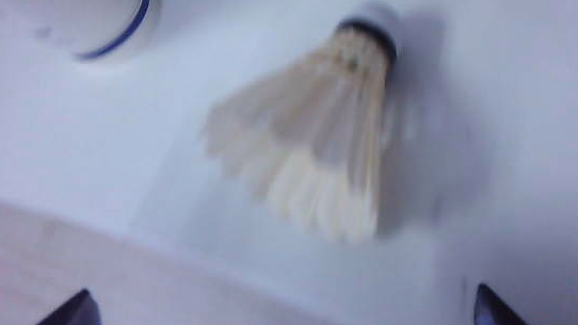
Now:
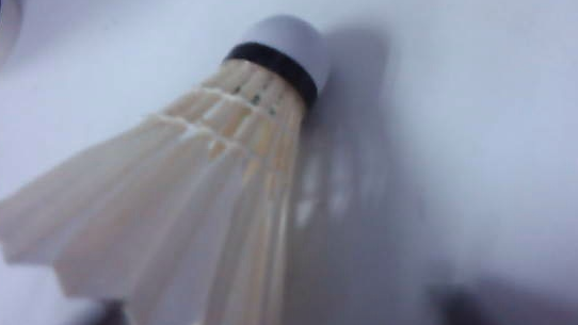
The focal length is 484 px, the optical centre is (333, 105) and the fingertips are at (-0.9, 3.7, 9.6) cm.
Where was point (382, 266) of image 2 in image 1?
[442, 169]
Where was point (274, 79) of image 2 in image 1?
[370, 41]
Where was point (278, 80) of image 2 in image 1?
[373, 41]
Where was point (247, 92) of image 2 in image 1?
[355, 47]
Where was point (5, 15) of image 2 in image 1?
[150, 6]
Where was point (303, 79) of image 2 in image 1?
[388, 42]
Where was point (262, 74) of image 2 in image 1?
[363, 36]
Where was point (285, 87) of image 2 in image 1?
[377, 47]
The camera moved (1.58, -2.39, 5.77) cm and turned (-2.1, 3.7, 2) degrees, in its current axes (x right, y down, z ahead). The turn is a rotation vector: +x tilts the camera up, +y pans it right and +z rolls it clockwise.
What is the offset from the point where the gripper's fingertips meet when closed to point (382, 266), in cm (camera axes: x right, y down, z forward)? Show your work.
Match in image 1: (442, 169)
Lens distortion: small
Corrected for the turn = (442, 169) rotated by (2.1, -3.7, -2) degrees = (411, 147)
Parallax in y = 147 − 266 = -119 px
Pixels from centre = 147 − 105 = 42 px
Depth = (focal length × move down − pixels from centre × move ahead) ÷ parallax = (484 × (-2.39) − 42 × 5.77) ÷ (-119) = (-1156.76 − 242.34) ÷ (-119) = -1399.1 ÷ (-119) = 11.8 cm
Right of the camera = (x − centre x) × depth ÷ focal length = (382 − 333) × 11.8 ÷ 484 = 1.2 cm
Down from the camera = (y − centre y) × depth ÷ focal length = (266 − 105) × 11.8 ÷ 484 = 3.9 cm
From the fingertips = (right, down, depth) − fingertips = (1.2, 3.9, 11.8) − (-0.9, 3.7, 9.6) = (2.1, 0.2, 2.2) cm
Between the fingers? no
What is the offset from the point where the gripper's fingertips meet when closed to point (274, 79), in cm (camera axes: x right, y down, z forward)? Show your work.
Match in image 1: (370, 41)
Lens distortion: small
Corrected for the turn = (370, 41) rotated by (2.1, -3.7, -2) degrees = (336, 22)
Parallax in x = 336 − 274 = 62 px
Pixels from centre = 336 − 333 = 3 px
Depth = (focal length × move right − pixels from centre × move ahead) ÷ parallax = (484 × 1.58 − 3 × 5.77) ÷ 62 = (764.72 − 17.31) ÷ 62 = 747.41 ÷ 62 = 12.1 cm
Right of the camera = (x − centre x) × depth ÷ focal length = (274 − 333) × 12.1 ÷ 484 = -1.5 cm
Down from the camera = (y − centre y) × depth ÷ focal length = (79 − 105) × 12.1 ÷ 484 = -0.6 cm
From the fingertips = (right, down, depth) − fingertips = (-1.5, -0.6, 12.1) − (-0.9, 3.7, 9.6) = (-0.6, -4.3, 2.5) cm
Between the fingers? no
